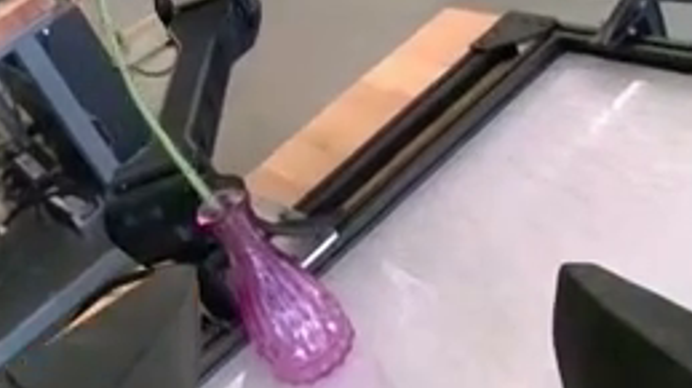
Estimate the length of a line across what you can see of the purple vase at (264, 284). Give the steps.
Physical span ≈ 14.2 cm
Edges: (204, 210), (333, 370)
Span in pixels = sqrt((333 - 204)^2 + (370 - 210)^2) = 206 px
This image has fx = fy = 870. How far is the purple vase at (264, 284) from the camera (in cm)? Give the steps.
Distance = focal length * physical span / span in pixels = 870 * 14.2 / 206 = 60.0 cm
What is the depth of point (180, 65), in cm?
72.9
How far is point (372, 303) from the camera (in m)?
0.640
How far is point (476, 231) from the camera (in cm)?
65.3
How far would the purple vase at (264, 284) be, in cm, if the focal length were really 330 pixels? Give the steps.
Distance = focal length * physical span / span in pixels = 330 * 14.2 / 206 = 22.7 cm
